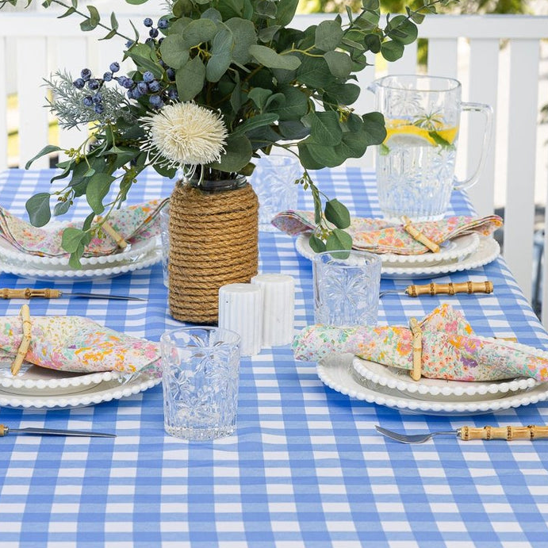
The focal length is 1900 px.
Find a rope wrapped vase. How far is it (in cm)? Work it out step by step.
Pixel: (209, 245)
Edge pixels: (190, 320), (228, 182)
Apparent size = √((228 − 190)² + (320 − 182)²) = 143 px
Real size ≈ 17.6 cm
Depth = focal length × real size ÷ apparent size = 1900 × 17.6 ÷ 143 = 233.8 cm
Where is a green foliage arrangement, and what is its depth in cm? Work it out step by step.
Pixel: (223, 75)
Edge pixels: (41, 151), (453, 0)
Apparent size = √((453 − 41)² + (151 − 0)²) = 439 px
Real size ≈ 51.2 cm
Depth = focal length × real size ÷ apparent size = 1900 × 51.2 ÷ 439 = 221.6 cm
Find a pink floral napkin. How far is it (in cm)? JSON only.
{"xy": [437, 349], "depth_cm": 211.9}
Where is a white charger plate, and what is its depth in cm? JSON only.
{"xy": [427, 404], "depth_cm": 204.3}
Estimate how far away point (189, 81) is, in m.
2.153
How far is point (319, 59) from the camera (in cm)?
220.6
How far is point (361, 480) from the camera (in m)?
1.918
